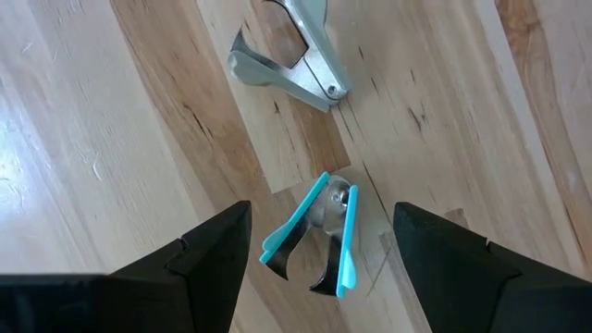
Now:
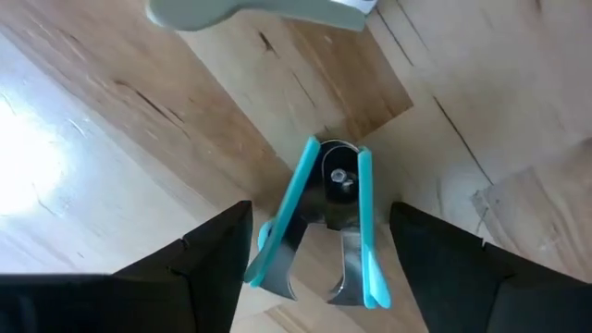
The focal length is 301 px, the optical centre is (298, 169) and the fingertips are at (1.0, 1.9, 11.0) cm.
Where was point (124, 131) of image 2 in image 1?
[174, 135]
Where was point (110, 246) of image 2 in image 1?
[122, 216]
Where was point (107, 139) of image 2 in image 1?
[162, 137]
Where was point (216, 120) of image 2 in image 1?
[233, 142]
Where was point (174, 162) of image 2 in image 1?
[197, 162]
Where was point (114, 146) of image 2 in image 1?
[163, 142]
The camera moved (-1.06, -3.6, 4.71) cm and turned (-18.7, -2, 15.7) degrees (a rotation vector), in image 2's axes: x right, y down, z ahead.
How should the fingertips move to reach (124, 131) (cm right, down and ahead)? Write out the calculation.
Match in image 1: (174, 135)
Lens distortion: small
Without the rotation = (174, 135) rotated by (18.7, 2, -15.7) degrees = (159, 68)
Parallax in y = 68 − 131 = -63 px
Pixels from centre = 68 − 169 = -101 px
Depth = (focal length × move down − pixels from centre × move ahead) / parallax = (301 × (-3.6) − (-101) × 4.71) / (-63) = (-1083.6 − (-475.71)) / (-63) = -607.89 / (-63) = 9.6 cm
Right of the camera = (x − centre x) × depth / focal length = (124 − 298) × 9.6 / 301 = -5.5 cm
Down from the camera = (y − centre y) × depth / focal length = (131 − 169) × 9.6 / 301 = -1.2 cm
From the fingertips = (right, down, depth) − fingertips = (-5.5, -1.2, 9.6) − (1.0, 1.9, 11.0) = (-6.5, -3.1, -1.4) cm
Between the fingers? no
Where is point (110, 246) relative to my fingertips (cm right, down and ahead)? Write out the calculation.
Match in image 1: (122, 216)
Lens distortion: small
Without the rotation = (122, 216) rotated by (18.7, 2, -15.7) degrees = (145, 161)
Parallax in y = 161 − 246 = -85 px
Pixels from centre = 161 − 169 = -8 px
Depth = (focal length × move down − pixels from centre × move ahead) / parallax = (301 × (-3.6) − (-8) × 4.71) / (-85) = (-1083.6 − (-37.68)) / (-85) = -1045.92 / (-85) = 12.3 cm
Right of the camera = (x − centre x) × depth / focal length = (110 − 298) × 12.3 / 301 = -7.7 cm
Down from the camera = (y − centre y) × depth / focal length = (246 − 169) × 12.3 / 301 = 3.1 cm
From the fingertips = (right, down, depth) − fingertips = (-7.7, 3.1, 12.3) − (1.0, 1.9, 11.0) = (-8.7, 1.2, 1.3) cm
Between the fingers? no
